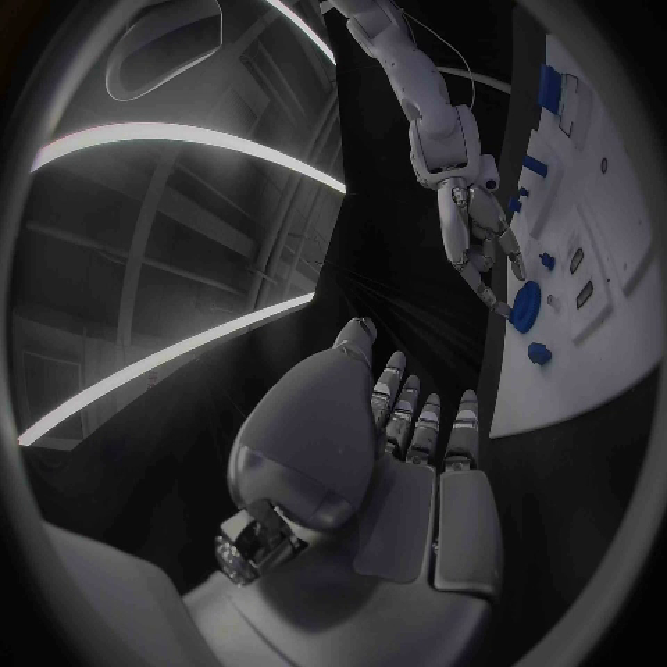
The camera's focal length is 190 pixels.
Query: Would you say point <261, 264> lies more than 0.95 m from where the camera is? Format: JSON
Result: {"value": true}
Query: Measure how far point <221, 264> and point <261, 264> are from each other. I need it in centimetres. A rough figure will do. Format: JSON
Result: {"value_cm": 51}
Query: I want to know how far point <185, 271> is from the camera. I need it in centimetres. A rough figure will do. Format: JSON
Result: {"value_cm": 160}
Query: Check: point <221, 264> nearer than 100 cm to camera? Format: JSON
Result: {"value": false}
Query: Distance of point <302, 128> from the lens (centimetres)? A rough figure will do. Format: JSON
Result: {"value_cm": 219}
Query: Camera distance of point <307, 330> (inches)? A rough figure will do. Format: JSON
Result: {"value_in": 39}
